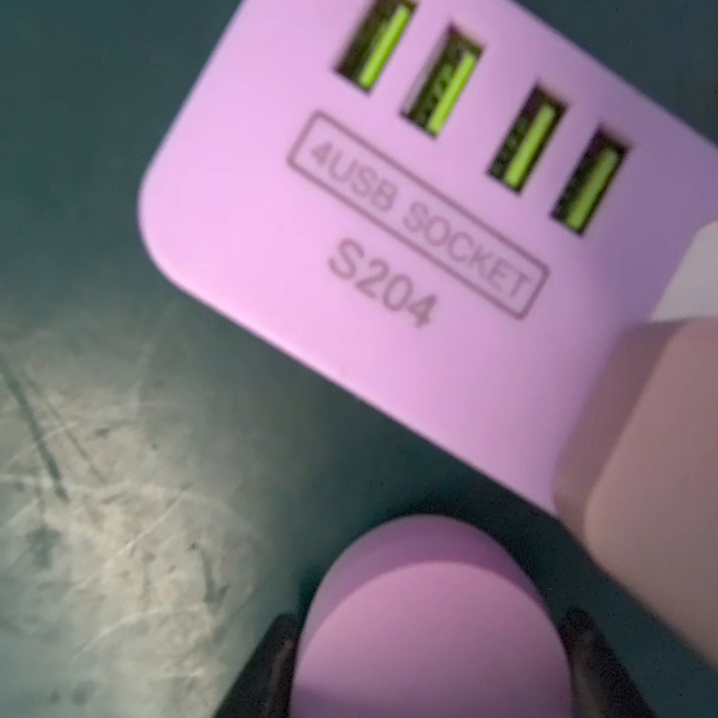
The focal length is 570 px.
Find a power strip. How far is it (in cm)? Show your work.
Pixel: (416, 192)
Opposite edges: (393, 417), (630, 86)
Apparent size = sqrt((630 - 393)^2 + (417 - 86)^2) = 407 px
True size: about 5.5 cm
Distance = focal length * true size / apparent size = 570 * 5.5 / 407 = 7.7 cm
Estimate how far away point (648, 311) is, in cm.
8.2
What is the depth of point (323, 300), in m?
0.078
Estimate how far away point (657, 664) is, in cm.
10.9
